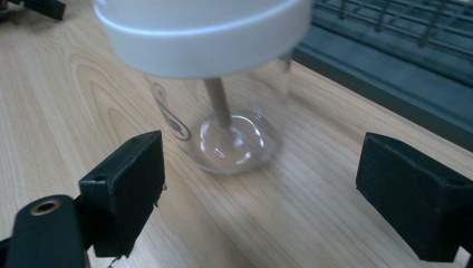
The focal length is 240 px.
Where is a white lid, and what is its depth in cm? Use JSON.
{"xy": [180, 38], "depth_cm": 6.8}
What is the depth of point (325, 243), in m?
0.12
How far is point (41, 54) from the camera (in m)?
0.27
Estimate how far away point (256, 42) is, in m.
0.07
